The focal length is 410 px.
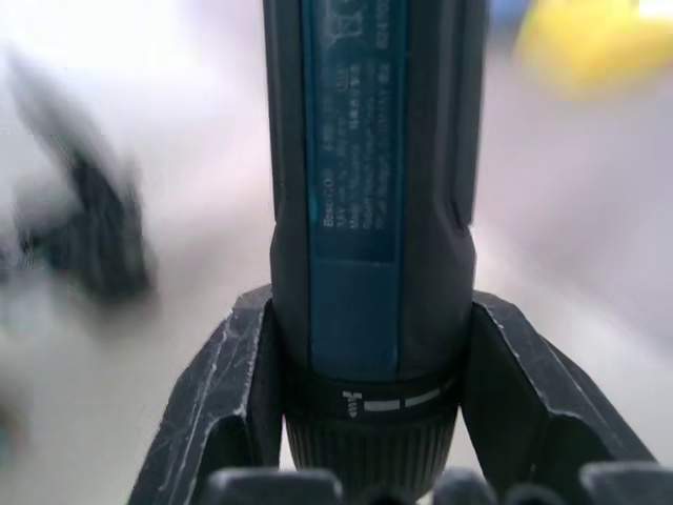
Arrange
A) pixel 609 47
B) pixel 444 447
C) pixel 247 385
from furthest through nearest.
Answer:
pixel 609 47
pixel 444 447
pixel 247 385

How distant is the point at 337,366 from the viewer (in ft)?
0.222

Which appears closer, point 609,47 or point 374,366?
point 374,366

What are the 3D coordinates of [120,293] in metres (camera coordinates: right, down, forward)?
(-0.124, 0.025, 0.235)

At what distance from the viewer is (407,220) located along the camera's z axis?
60mm

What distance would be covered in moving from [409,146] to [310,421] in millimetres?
51

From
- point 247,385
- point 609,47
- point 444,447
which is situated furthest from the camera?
point 609,47

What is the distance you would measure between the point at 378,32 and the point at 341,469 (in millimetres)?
73

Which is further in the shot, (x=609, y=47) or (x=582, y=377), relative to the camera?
(x=609, y=47)

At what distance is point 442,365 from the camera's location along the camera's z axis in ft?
0.233

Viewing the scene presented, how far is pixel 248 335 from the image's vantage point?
69 mm

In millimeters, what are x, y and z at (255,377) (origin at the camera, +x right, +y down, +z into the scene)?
(-12, 19, 61)

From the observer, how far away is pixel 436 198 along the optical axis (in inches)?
2.40

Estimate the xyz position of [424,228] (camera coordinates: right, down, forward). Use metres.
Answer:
(0.013, -0.003, 0.061)

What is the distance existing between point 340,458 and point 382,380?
19mm

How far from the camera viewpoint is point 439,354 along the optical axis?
0.228 ft

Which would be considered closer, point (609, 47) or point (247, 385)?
point (247, 385)

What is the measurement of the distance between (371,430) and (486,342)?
25 millimetres

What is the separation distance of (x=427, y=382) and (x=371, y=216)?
0.102 feet

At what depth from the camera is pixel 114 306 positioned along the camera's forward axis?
0.237 meters

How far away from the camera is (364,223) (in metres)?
0.060

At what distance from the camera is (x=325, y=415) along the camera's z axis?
72 mm

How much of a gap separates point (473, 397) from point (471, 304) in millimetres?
18
